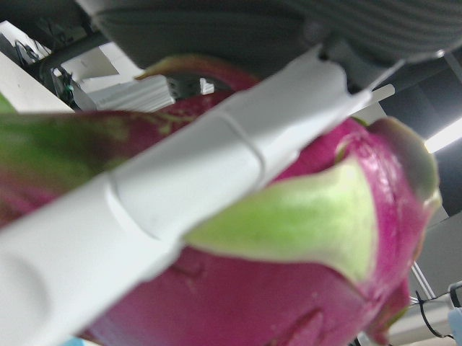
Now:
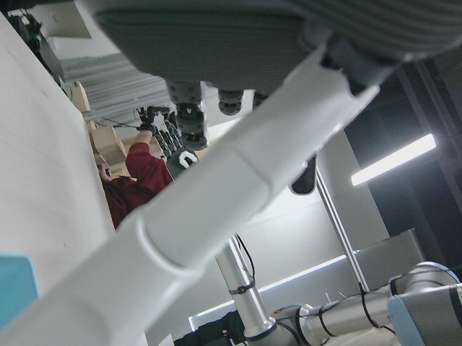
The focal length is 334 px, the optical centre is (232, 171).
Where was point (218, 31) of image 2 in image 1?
on the gripper
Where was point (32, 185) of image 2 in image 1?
hidden
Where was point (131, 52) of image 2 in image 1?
on the gripper
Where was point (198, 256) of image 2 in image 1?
on the gripper
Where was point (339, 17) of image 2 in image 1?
on the gripper
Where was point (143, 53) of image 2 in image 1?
on the gripper
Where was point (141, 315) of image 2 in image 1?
on the gripper
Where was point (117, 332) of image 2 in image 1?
on the gripper
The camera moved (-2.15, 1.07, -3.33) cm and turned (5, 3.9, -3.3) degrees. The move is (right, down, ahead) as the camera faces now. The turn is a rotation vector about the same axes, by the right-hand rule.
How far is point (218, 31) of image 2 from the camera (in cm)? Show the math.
Match in image 1: it moves with the camera, so can't triangulate
Depth ≈ 8.3 cm
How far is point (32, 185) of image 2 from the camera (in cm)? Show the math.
Match in image 1: hidden, so can't triangulate
Depth ≈ 67.8 cm
